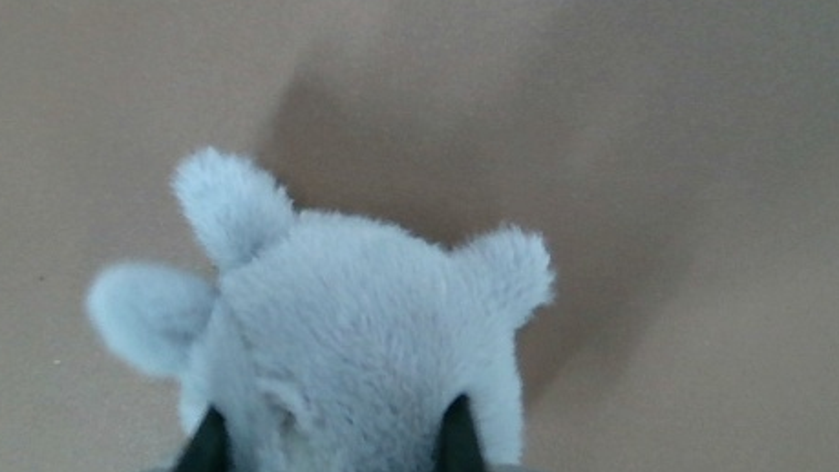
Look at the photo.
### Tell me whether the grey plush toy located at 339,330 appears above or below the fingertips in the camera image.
above

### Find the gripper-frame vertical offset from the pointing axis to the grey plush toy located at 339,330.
up by 3.0 centimeters

